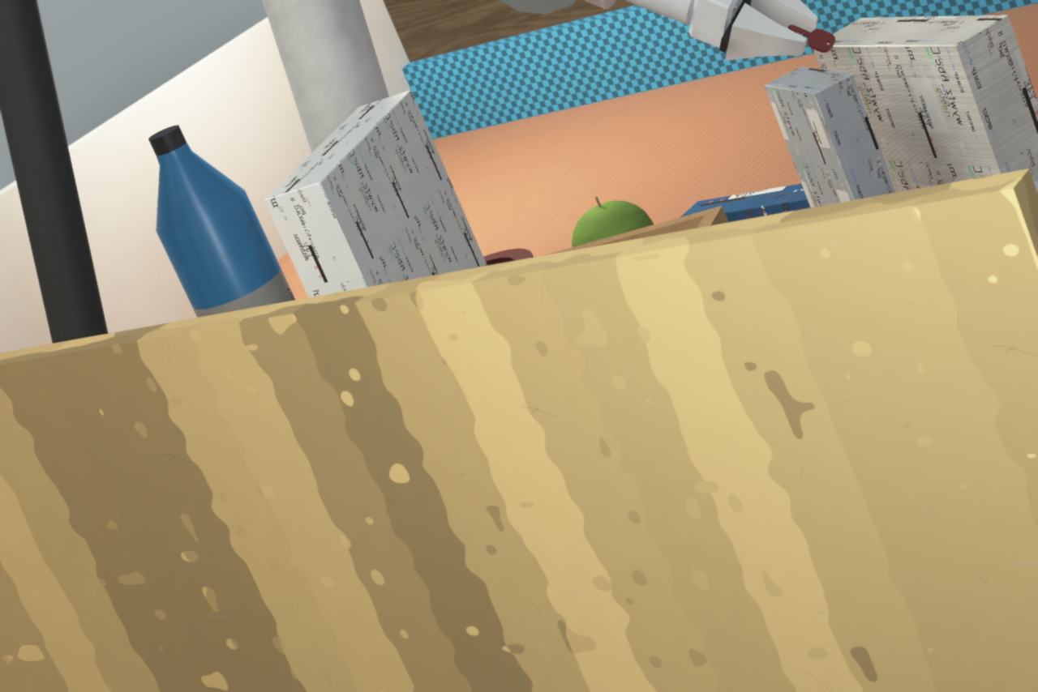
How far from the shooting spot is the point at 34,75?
1930 mm

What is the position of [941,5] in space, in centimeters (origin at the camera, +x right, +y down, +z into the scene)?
(46.4, -37.5, 261.9)

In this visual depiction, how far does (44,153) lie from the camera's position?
1.950 meters

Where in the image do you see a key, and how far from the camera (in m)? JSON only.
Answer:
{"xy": [817, 38], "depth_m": 1.987}

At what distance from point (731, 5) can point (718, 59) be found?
83.7 centimetres

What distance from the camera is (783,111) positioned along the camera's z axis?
1952 mm

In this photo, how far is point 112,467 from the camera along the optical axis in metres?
1.433

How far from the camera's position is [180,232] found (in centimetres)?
210.8

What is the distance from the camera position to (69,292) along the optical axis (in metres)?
1.992

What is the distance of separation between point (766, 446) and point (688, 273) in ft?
0.318

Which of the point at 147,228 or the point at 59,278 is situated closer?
the point at 59,278

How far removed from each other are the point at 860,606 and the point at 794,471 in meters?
0.080

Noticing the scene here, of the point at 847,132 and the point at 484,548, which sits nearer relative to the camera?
the point at 484,548

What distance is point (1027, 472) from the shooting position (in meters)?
1.092

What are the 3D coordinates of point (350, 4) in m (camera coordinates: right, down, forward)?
(-0.144, -0.293, 2.045)

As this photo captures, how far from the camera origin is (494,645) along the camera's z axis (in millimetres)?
1335

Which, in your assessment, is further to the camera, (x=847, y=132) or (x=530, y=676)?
(x=847, y=132)

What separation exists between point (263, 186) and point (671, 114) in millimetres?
496
